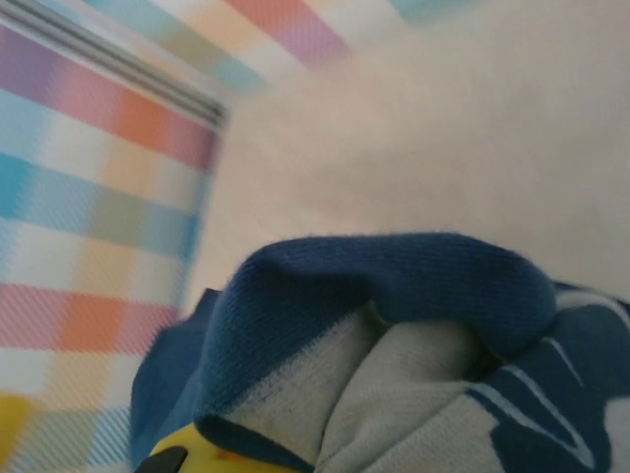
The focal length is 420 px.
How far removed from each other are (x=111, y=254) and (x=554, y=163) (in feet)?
2.072

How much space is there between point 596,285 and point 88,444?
2.329ft

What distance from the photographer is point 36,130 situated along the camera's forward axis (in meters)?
0.609

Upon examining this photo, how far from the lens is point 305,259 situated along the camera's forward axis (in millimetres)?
73

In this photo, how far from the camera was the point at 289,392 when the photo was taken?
68mm

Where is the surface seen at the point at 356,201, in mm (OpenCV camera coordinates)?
(50, -41, 499)

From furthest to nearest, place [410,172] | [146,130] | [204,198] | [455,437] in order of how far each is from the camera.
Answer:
[204,198]
[146,130]
[410,172]
[455,437]

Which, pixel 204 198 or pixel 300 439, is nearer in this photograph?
pixel 300 439

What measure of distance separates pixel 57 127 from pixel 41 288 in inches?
9.44

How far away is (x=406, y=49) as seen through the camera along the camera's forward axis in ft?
1.655

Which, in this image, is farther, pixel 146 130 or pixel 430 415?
pixel 146 130

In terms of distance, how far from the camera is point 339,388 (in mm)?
72

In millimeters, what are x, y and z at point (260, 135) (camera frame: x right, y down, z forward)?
(-87, -162, 676)

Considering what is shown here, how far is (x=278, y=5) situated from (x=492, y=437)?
569mm

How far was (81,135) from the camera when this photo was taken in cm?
65.4

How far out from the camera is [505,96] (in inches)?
15.83

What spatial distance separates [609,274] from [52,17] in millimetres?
752

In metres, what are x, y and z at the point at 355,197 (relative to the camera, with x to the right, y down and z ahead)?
(0.049, -0.046, 0.502)

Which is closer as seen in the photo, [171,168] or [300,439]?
[300,439]

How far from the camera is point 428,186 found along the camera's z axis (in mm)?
435

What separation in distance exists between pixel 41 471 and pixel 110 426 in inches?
3.99

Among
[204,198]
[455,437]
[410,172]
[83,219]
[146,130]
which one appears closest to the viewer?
[455,437]

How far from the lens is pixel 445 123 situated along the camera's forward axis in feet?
1.445
